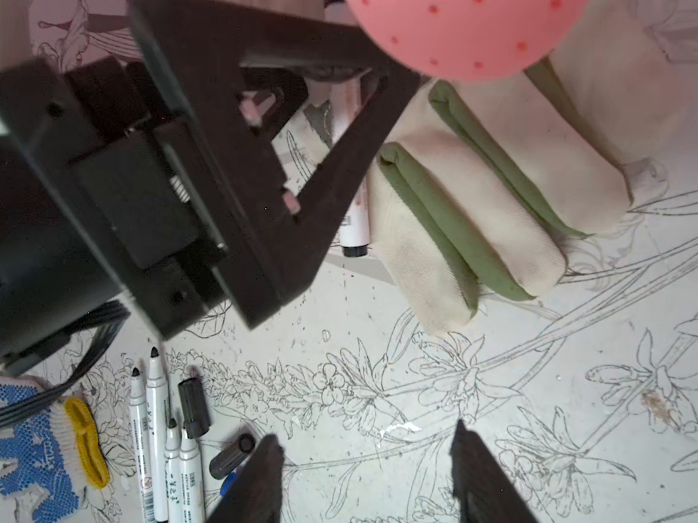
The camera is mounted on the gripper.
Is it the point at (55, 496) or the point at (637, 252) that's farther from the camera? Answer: point at (55, 496)
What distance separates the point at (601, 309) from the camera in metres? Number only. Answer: 0.157
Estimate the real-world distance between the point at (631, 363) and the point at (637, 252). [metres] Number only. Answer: 0.042
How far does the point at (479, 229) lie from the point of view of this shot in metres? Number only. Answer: 0.164
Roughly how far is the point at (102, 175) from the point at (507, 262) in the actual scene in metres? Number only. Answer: 0.141
